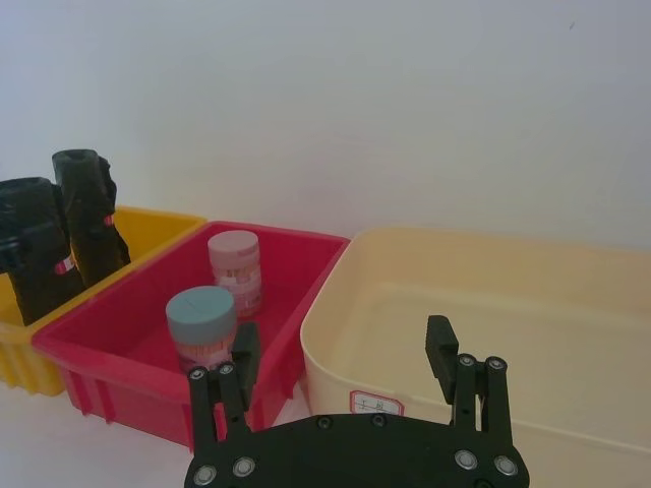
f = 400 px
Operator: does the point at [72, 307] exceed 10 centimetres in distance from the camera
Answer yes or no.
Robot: Yes
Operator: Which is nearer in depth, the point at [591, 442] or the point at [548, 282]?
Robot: The point at [591, 442]
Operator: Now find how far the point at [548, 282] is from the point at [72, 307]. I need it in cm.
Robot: 45.4 centimetres
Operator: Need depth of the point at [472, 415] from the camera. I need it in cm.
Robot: 12.9 centimetres
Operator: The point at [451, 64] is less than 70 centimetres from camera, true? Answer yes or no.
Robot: Yes
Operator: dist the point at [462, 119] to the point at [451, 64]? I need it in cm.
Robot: 5.8 centimetres
